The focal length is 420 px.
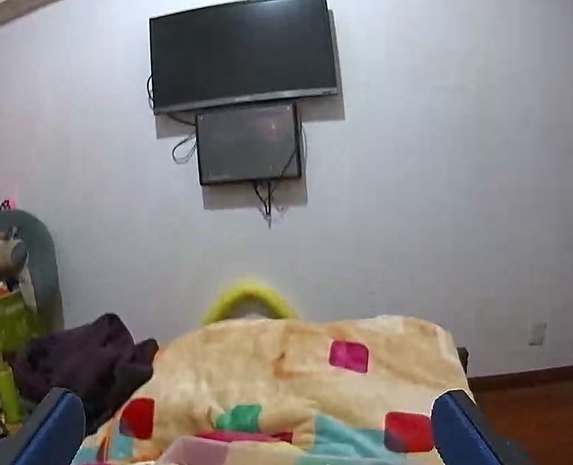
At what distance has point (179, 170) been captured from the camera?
1650mm

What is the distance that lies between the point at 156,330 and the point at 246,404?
1.144m

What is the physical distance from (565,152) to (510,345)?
878mm

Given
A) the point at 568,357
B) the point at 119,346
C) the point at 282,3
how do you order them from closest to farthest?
the point at 119,346, the point at 282,3, the point at 568,357

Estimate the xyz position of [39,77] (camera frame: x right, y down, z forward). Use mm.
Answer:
(-1139, -775, 1653)

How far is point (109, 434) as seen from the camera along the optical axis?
69.5 cm

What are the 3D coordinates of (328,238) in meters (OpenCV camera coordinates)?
(0.162, 0.021, 1.634)

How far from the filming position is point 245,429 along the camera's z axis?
2.176 feet

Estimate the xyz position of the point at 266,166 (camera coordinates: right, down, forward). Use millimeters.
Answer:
(-72, -243, 1548)

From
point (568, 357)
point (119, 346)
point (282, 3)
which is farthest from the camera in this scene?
point (568, 357)

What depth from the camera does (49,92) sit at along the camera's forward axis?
165.7 centimetres

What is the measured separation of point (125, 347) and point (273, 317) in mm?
824

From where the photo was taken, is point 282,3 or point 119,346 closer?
point 119,346

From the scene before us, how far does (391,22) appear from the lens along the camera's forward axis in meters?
1.516

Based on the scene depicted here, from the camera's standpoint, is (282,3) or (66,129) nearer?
(282,3)

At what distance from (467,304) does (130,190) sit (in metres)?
1.480

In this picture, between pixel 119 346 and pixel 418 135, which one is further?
pixel 418 135

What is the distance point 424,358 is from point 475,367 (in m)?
1.022

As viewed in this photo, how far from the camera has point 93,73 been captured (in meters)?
1.633

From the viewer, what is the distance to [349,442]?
0.573 metres

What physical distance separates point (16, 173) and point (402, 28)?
1831 mm

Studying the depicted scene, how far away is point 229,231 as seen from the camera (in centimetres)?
166.3

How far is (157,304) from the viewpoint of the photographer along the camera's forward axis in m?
1.725
